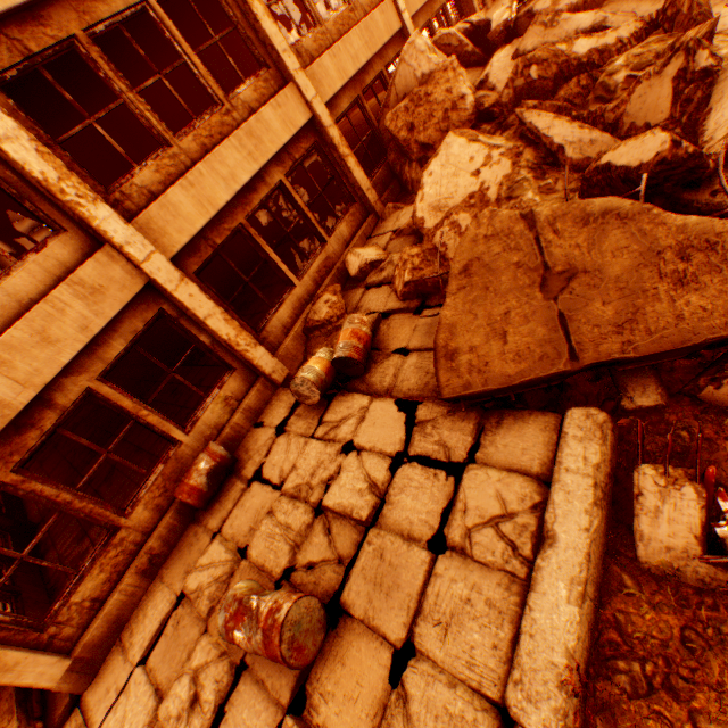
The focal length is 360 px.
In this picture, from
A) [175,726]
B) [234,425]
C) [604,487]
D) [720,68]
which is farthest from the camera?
[234,425]

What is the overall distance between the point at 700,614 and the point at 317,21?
11143 mm

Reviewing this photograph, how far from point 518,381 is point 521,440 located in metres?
0.61

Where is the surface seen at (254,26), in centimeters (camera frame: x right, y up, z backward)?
(-203, 624, -673)

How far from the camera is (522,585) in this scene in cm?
286

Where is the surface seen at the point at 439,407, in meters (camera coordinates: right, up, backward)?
(0.91, -0.53, -4.38)

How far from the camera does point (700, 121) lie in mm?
4094

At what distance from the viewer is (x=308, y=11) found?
780cm

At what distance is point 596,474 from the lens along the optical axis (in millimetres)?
3043

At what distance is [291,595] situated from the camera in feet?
10.7

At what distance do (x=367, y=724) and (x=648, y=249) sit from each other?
15.0 ft

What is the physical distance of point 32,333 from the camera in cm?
447

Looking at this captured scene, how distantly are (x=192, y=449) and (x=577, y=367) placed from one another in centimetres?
562

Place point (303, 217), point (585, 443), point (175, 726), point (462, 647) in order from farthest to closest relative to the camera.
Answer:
1. point (303, 217)
2. point (175, 726)
3. point (585, 443)
4. point (462, 647)

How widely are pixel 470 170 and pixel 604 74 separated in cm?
234

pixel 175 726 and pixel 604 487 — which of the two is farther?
pixel 175 726

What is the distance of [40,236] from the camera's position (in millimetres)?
10273

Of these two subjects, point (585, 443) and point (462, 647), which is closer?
point (462, 647)

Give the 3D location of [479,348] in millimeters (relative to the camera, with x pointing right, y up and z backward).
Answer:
(1209, 161, -3812)

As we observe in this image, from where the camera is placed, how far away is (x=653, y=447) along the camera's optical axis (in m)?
3.13

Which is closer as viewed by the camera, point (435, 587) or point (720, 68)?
point (435, 587)

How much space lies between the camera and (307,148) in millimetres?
7684

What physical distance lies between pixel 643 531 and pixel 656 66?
5.33 m
